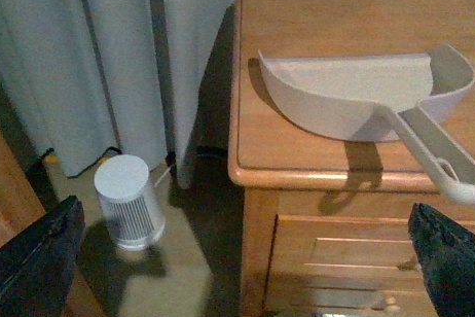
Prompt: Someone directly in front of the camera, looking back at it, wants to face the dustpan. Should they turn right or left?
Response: Left.

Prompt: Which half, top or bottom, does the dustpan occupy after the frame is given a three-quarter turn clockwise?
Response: Top.

